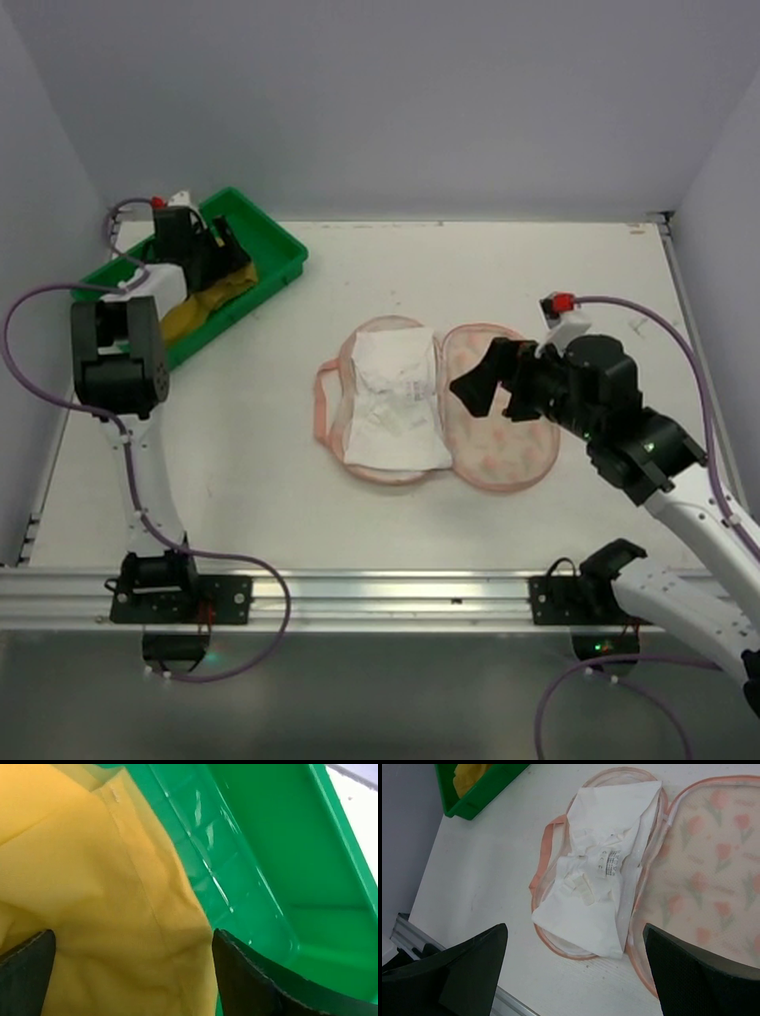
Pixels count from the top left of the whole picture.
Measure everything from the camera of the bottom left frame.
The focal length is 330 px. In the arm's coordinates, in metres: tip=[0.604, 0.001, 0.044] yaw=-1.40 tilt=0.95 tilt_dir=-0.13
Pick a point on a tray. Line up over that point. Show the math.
Tray: at (286, 843)
Spot straight below the gripper: (138, 934)
Error right in the image ≈ 0.085 m
Error up in the image ≈ 0.047 m
Image right, in the arm's axes = (cos(yaw), sin(yaw)) = (cos(-1.40), sin(-1.40)) = (0.170, -0.985)
Image up, in the arm's axes = (-sin(yaw), cos(yaw)) = (0.985, 0.170)
Move = error right × image right + error up × image up = 0.085 × (0.170, -0.985) + 0.047 × (0.985, 0.170) = (0.061, -0.076) m
New position = tip + move = (0.604, 0.001) + (0.061, -0.076) = (0.665, -0.075) m
Distance to move = √(0.061² + (-0.076)²) = 0.097 m
Lined up already (within 0.02 m)? 0.097 ≥ 0.02, so no
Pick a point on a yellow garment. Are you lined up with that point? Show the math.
Yellow garment: at (48, 920)
Spot straight below the gripper: (138, 934)
Error right in the image ≈ -0.039 m
Error up in the image ≈ 0.008 m
Image right, in the arm's axes = (cos(yaw), sin(yaw)) = (cos(-1.40), sin(-1.40)) = (0.170, -0.985)
Image up, in the arm's axes = (-sin(yaw), cos(yaw)) = (0.985, 0.170)
Move = error right × image right + error up × image up = -0.039 × (0.170, -0.985) + 0.008 × (0.985, 0.170) = (0.001, 0.040) m
New position = tip + move = (0.604, 0.001) + (0.001, 0.040) = (0.605, 0.041) m
Distance to move = √(0.001² + 0.040²) = 0.040 m
Lined up (within 0.02 m)? 0.040 ≥ 0.02, so no
